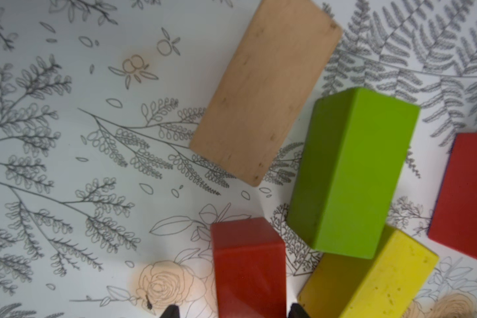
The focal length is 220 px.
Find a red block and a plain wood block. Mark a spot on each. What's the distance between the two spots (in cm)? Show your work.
Red block: at (250, 251), depth ≈ 8.5 cm
Plain wood block: at (291, 37), depth ≈ 7.4 cm
Gap across the image ≈ 7.1 cm
Depth gap = 8.5 - 7.4 = 1.1 cm
Distance = √(gap across the image² + depth gap²) = √(7.1² + 1.1²) = 7.2 cm
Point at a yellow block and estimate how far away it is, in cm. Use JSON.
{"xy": [357, 293], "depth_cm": 9.9}
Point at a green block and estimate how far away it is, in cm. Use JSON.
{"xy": [362, 123], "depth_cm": 8.4}
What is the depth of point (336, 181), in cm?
8.7
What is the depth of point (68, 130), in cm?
9.6
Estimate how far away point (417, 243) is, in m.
0.10
